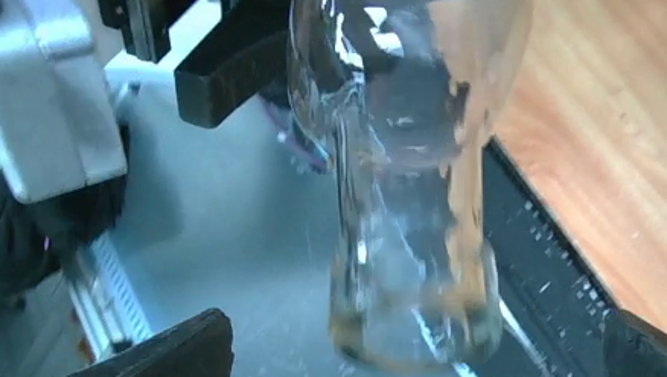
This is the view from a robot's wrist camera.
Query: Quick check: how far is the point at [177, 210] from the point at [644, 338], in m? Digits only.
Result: 0.683
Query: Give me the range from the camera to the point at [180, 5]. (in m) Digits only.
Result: 0.205
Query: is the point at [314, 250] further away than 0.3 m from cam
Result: yes
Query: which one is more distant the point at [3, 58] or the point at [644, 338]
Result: point at [3, 58]
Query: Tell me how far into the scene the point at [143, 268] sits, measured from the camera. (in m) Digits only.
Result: 0.802
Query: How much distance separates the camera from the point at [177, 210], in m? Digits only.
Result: 0.757
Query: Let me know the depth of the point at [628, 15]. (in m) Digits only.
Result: 0.412
